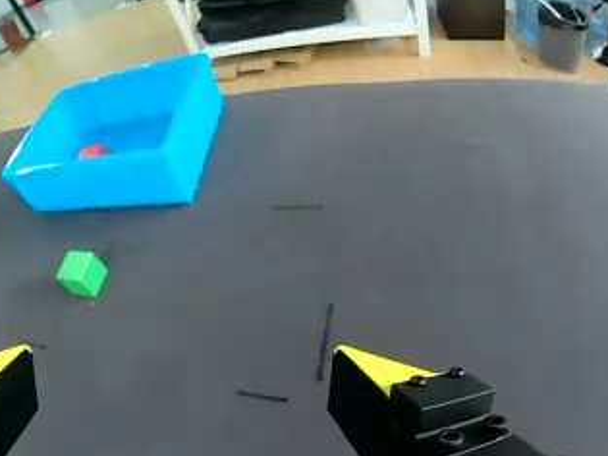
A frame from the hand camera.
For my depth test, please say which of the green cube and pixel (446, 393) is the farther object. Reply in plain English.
the green cube
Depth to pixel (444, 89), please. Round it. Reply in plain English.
Looks like 16 in.
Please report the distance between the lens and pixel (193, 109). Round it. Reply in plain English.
Its depth is about 15 in.
